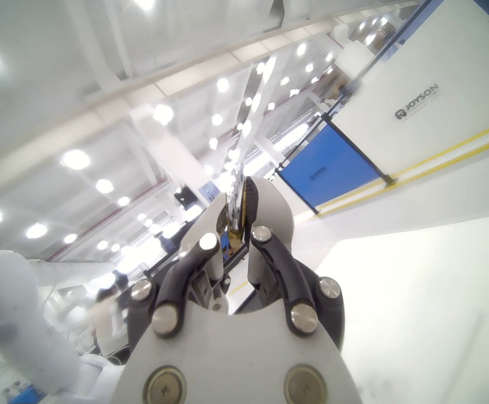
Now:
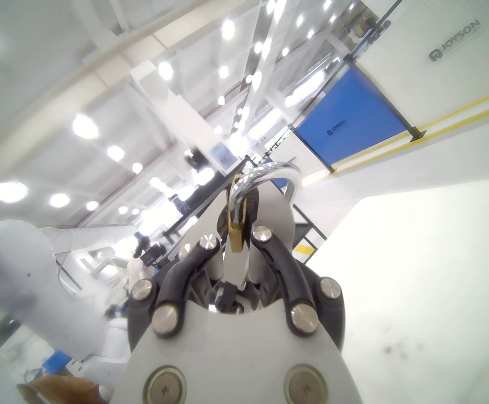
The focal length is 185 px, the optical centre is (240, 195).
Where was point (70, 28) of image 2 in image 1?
[77, 70]
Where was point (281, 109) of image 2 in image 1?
[268, 153]
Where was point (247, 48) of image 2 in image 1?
[239, 101]
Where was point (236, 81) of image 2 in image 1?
[228, 127]
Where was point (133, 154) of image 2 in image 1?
[122, 188]
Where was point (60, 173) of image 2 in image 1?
[42, 203]
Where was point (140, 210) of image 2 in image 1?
[120, 246]
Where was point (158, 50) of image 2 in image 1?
[158, 97]
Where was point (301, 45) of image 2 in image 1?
[286, 101]
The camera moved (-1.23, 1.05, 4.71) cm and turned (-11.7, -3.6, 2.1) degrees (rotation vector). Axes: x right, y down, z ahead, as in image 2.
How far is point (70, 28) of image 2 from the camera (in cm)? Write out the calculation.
In image 1: (77, 70)
Lens distortion: too large to triangulate
Estimated depth ≈ 226.7 cm
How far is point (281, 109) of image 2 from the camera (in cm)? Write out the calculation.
In image 1: (268, 153)
Lens distortion: small
Without the rotation = (268, 153) rotated by (11.7, 3.6, -2.1) degrees = (280, 109)
Parallax in x = 280 - 281 = -1 px, too small to triangulate
Estimated depth ≈ 565.8 cm
